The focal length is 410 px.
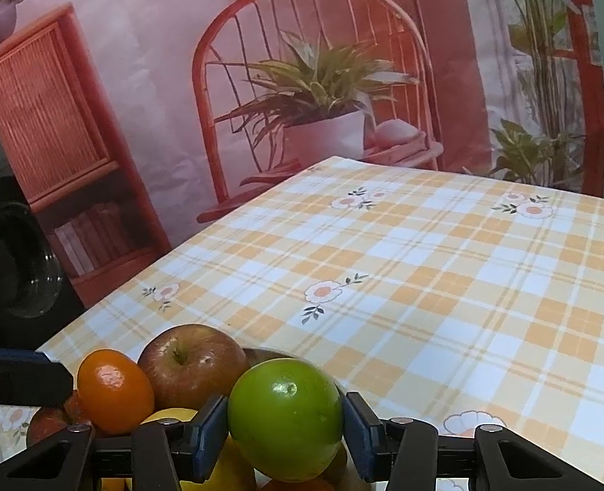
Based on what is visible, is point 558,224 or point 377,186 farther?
point 377,186

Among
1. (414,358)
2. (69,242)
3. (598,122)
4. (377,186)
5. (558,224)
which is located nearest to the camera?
(414,358)

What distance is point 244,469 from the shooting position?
15.3cm

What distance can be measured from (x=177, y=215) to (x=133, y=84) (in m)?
0.237

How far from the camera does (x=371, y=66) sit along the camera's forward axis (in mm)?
639

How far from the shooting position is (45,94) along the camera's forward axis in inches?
20.74

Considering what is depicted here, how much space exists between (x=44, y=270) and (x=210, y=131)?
772mm

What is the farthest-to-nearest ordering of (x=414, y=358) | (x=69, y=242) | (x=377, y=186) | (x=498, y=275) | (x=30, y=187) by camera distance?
(x=69, y=242)
(x=30, y=187)
(x=377, y=186)
(x=498, y=275)
(x=414, y=358)

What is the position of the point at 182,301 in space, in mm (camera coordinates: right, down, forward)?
(-112, 51, 368)

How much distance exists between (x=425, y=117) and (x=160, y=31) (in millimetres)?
473

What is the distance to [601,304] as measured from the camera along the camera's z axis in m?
0.226

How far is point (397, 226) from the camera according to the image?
1.288 ft

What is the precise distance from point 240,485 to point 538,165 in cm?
86.8

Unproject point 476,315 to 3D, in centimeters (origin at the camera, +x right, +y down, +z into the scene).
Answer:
(11.8, 4.4, 25.4)

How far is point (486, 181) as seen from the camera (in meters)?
0.445

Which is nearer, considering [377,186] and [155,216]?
[377,186]

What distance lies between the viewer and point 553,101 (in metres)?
0.717

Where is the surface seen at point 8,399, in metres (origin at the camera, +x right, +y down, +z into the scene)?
(-0.108, 0.052, 0.114)

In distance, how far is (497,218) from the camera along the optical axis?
36.0 cm

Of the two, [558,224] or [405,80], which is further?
[405,80]

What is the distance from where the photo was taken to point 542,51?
2.200 feet

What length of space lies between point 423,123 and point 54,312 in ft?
3.278

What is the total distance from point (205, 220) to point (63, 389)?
1.876 feet
